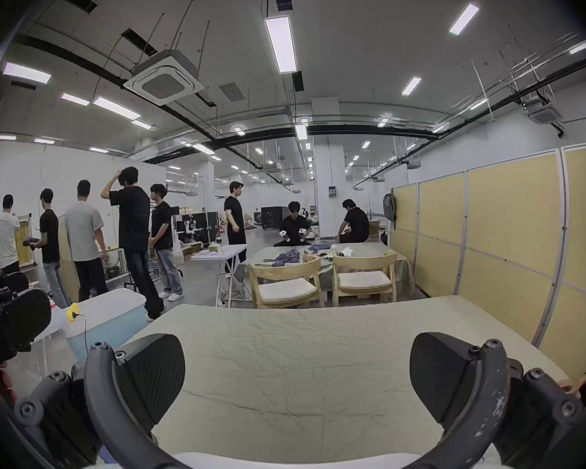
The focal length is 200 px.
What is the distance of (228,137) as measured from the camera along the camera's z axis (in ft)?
20.560

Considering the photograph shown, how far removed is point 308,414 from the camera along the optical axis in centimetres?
44.9

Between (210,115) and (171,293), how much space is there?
7.352 metres

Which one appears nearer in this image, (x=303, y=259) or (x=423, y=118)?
(x=303, y=259)

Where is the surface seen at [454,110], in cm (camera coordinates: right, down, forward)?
(664.5, -519.9, 543.9)

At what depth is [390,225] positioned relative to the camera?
3.340 m

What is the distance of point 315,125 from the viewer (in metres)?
6.392

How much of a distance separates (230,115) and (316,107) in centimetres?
346.8

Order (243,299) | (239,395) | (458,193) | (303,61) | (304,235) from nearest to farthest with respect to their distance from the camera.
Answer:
(239,395), (458,193), (243,299), (304,235), (303,61)

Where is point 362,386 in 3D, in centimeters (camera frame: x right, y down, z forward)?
(23.6, 52.7, 53.6)

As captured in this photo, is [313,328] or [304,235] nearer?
[313,328]

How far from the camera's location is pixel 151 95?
232.1cm

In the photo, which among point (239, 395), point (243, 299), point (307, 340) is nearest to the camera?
point (239, 395)

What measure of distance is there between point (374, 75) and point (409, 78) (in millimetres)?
1176

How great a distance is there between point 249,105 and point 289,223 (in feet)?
19.333

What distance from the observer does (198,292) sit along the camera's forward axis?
9.200 ft

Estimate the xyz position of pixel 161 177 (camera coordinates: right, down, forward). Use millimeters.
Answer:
(-4705, -2048, 6000)

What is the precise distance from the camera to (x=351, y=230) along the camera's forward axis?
3.530m

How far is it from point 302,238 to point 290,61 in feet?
9.502

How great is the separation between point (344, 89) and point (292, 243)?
597.7 cm

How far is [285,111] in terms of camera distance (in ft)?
18.744

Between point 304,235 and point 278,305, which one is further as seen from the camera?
point 304,235

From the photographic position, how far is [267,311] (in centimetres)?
117.4
